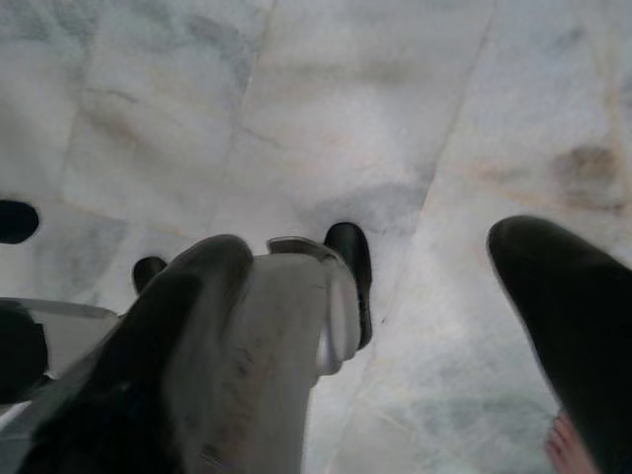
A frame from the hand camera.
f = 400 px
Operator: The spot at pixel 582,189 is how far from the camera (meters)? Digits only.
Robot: 0.547
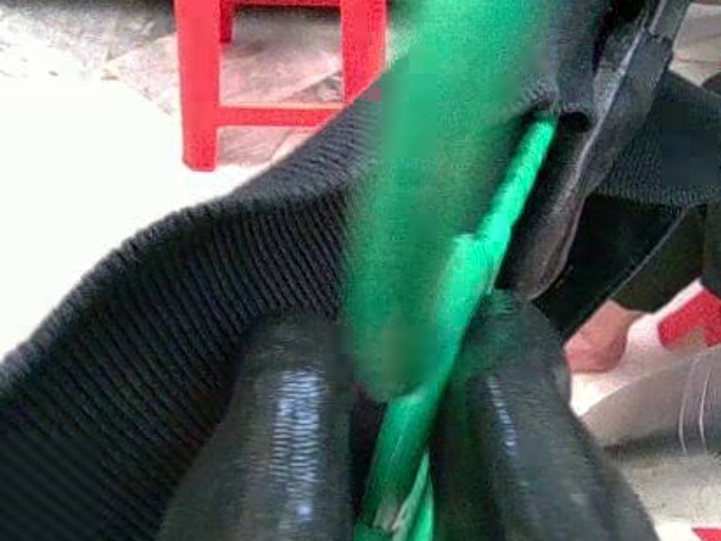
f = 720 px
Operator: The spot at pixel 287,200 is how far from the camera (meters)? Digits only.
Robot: 0.092
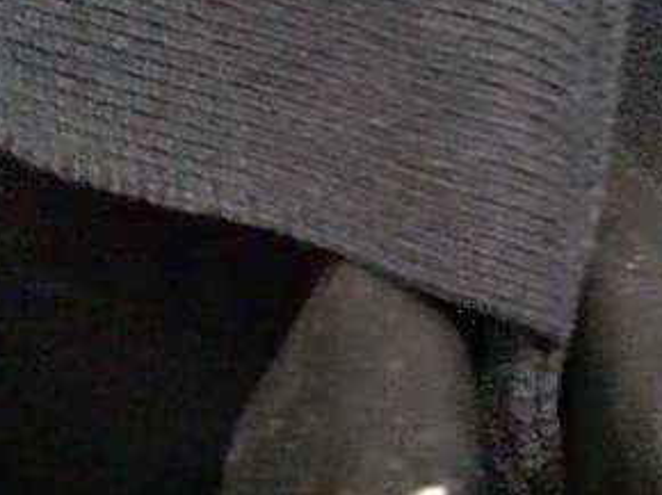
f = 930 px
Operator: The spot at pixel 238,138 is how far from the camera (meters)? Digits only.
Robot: 0.063
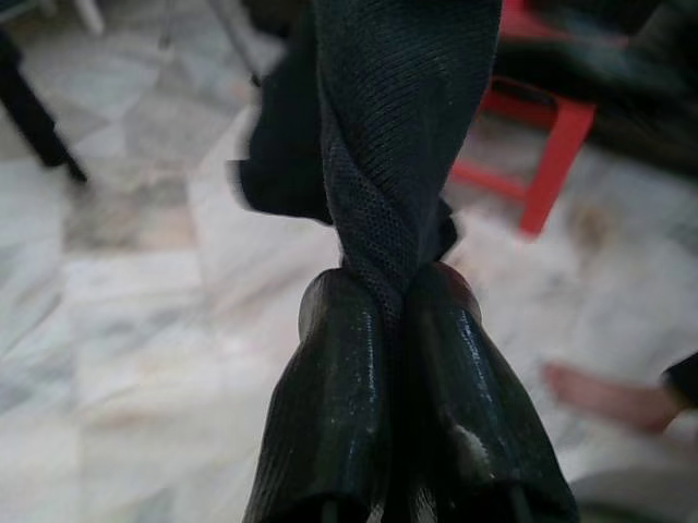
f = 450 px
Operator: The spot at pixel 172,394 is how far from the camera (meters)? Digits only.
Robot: 0.814
